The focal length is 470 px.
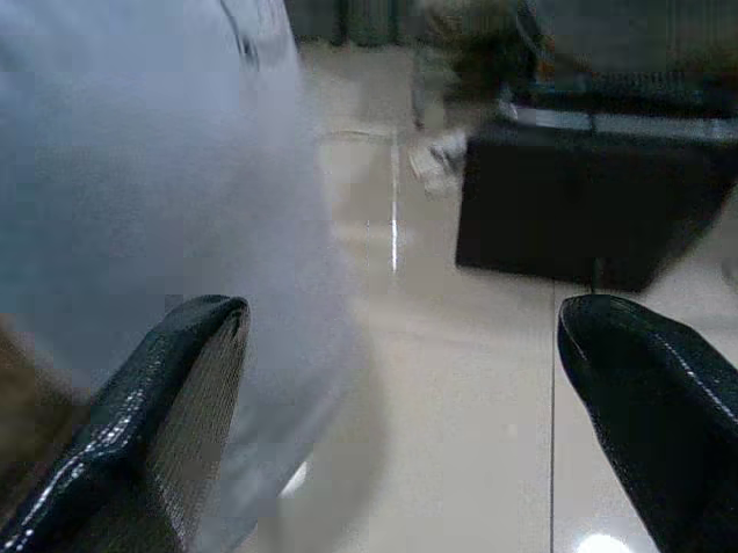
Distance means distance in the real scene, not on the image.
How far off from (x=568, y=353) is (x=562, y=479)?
656 mm

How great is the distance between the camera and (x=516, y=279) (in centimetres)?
95.1

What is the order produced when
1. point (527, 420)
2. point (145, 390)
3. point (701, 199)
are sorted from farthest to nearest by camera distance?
point (701, 199)
point (527, 420)
point (145, 390)

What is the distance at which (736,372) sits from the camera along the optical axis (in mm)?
66

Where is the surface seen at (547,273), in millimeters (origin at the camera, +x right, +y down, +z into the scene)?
(352, -6, 926)

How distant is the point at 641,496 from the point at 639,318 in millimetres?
30

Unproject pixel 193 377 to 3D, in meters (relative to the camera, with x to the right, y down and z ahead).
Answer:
(-0.027, 0.015, 0.071)

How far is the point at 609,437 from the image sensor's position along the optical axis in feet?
0.283

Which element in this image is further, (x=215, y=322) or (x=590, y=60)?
(x=590, y=60)

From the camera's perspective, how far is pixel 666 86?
0.792m

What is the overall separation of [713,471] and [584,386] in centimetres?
3.2

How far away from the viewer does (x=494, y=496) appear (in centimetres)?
64.1

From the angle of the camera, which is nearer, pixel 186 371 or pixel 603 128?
pixel 186 371

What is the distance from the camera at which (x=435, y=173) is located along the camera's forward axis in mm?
1272

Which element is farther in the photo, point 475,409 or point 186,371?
point 475,409

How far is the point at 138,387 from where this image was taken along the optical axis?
63mm

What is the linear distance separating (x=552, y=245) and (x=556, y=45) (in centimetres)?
34.9

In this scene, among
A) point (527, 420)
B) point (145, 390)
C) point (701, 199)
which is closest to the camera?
point (145, 390)

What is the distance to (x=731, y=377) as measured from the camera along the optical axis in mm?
65

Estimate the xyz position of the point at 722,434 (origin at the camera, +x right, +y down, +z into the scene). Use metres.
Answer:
(0.046, 0.020, 0.061)

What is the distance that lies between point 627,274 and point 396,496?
0.586 meters

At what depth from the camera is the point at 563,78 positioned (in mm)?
843

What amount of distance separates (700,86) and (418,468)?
803 mm
